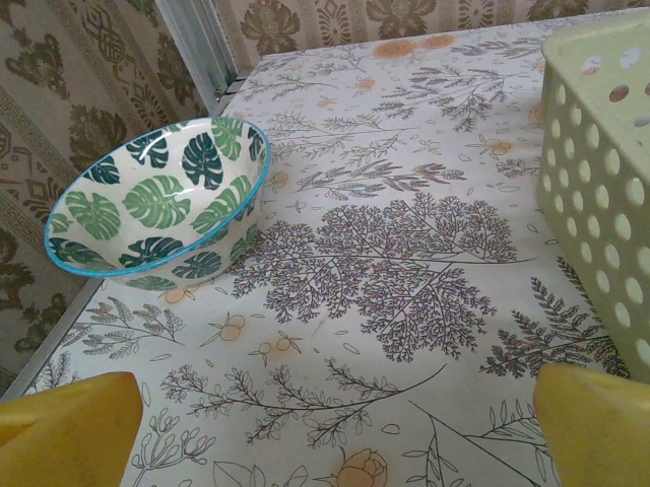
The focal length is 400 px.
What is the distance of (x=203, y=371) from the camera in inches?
7.42

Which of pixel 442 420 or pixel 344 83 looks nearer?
pixel 442 420

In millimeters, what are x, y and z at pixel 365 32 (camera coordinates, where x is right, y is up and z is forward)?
(39, 222, 413)

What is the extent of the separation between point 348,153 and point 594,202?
0.168 meters

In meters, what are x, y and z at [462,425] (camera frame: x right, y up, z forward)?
(0.051, -0.069, 0.149)

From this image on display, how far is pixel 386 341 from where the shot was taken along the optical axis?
179 millimetres

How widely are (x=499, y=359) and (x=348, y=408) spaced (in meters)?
0.065

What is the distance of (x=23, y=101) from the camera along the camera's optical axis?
0.910ft

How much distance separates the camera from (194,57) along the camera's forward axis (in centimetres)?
43.6

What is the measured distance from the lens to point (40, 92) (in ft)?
0.942

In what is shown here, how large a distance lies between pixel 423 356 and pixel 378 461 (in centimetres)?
4.6

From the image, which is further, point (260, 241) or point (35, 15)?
point (35, 15)

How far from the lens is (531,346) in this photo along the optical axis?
0.534ft

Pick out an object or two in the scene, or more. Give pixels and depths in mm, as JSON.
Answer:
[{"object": "pale yellow basket", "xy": [599, 172], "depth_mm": 133}]

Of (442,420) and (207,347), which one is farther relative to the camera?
(207,347)

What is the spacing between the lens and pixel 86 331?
0.727ft

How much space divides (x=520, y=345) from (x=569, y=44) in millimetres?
125

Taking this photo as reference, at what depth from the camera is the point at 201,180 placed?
25.7cm
